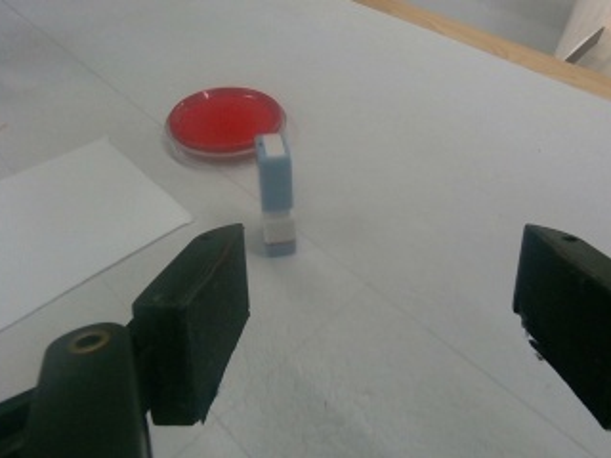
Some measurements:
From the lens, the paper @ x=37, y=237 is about 0.235m away.
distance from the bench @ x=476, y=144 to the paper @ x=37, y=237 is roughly 0.281m
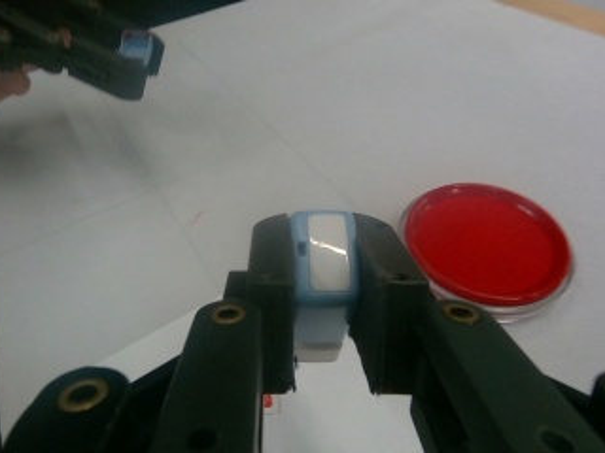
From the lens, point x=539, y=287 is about 0.185m away.
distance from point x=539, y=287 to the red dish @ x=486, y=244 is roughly 0.031m
